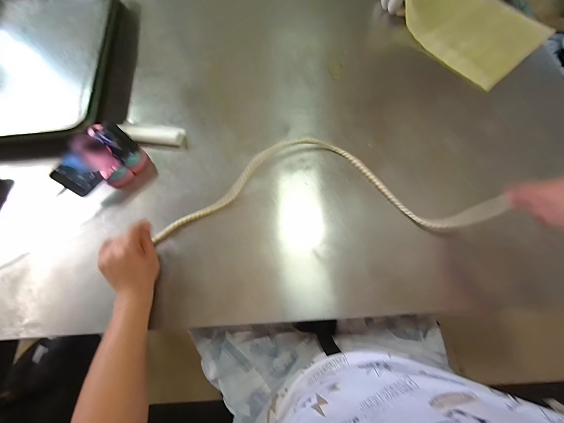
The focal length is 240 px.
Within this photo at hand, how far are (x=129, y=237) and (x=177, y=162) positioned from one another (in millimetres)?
223

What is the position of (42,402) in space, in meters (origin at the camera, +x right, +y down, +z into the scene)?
(-0.917, 0.733, 0.914)

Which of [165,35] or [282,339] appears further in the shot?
[165,35]

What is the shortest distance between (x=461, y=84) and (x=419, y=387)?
75.8 centimetres

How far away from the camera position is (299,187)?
1.791ft

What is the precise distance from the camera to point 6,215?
52.1 cm

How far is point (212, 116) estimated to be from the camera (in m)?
0.624

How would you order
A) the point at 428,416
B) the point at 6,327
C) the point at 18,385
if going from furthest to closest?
1. the point at 18,385
2. the point at 6,327
3. the point at 428,416

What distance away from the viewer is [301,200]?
1.765 feet

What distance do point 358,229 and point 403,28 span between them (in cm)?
64.1

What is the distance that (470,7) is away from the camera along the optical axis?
74.4 centimetres

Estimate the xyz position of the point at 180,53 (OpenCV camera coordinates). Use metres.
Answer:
(-0.290, -0.449, 0.681)

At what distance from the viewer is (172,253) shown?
0.488m

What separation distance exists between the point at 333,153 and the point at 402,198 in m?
0.197

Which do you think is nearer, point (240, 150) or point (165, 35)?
point (240, 150)

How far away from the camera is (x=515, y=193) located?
0.413 meters

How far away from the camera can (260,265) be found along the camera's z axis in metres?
0.494

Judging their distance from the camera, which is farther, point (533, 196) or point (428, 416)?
point (533, 196)

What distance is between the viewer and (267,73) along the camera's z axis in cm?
67.9

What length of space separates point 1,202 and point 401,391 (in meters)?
0.855

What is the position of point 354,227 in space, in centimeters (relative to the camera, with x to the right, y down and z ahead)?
(15.7, 3.4, 52.0)

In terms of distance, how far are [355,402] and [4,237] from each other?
0.732m

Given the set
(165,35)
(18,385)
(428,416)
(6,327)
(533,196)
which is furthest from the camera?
(18,385)
